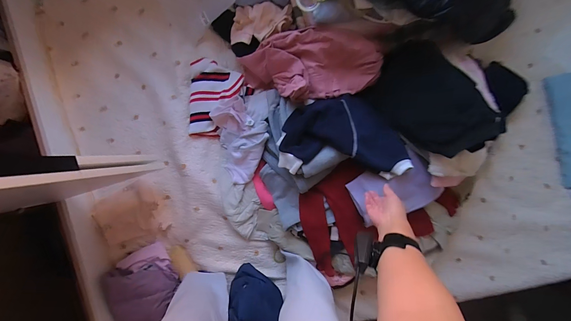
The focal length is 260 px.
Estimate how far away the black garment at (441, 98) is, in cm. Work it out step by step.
Endpoints: (386, 55), (479, 149)
Physical span ≈ 35.7 cm
Span in the image = √((479 - 386)² + (149 - 55)²) = 132 px
Distance = focal length · physical span / span in the image = 260 · 35.7 / 132 = 70.3 cm
